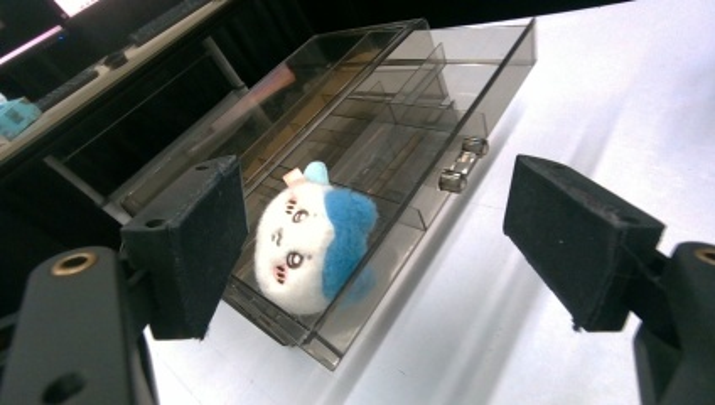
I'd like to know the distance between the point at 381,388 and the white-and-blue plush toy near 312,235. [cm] 10.4
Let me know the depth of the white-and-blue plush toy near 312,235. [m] 0.161
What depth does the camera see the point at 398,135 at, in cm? 25.4
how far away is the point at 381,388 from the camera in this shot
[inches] 8.0
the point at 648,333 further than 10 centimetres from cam No.
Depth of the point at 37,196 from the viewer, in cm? 117.8
